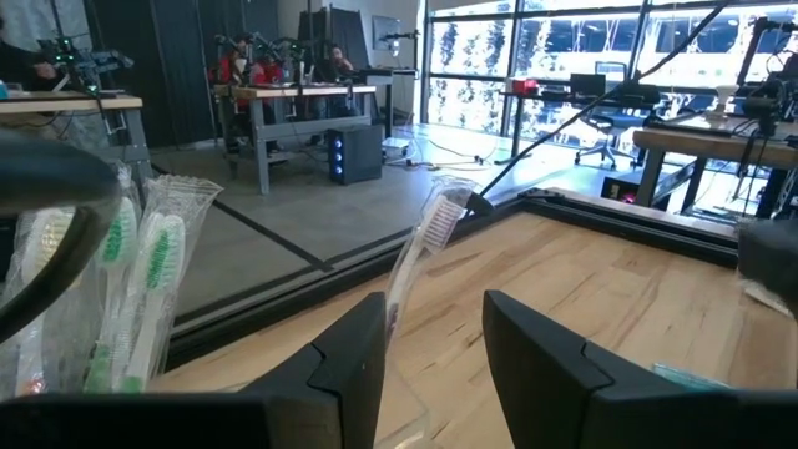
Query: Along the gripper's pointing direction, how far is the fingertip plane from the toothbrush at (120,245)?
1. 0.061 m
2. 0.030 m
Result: 1
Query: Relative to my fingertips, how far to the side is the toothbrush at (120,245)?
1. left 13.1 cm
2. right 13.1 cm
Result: 1
